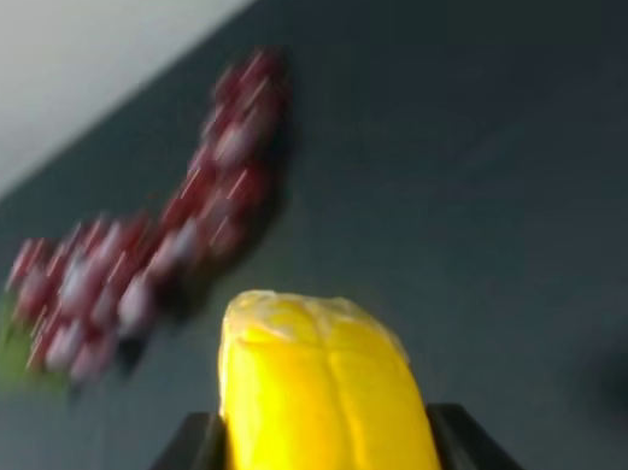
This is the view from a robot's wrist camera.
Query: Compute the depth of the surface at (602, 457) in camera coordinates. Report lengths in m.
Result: 0.289 m
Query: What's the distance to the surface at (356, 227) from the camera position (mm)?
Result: 390 mm
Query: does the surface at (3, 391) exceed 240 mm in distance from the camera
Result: yes
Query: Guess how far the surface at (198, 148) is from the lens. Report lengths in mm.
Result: 489 mm
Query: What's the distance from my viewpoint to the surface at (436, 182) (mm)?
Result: 364 mm
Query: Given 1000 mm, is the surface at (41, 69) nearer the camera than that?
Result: yes
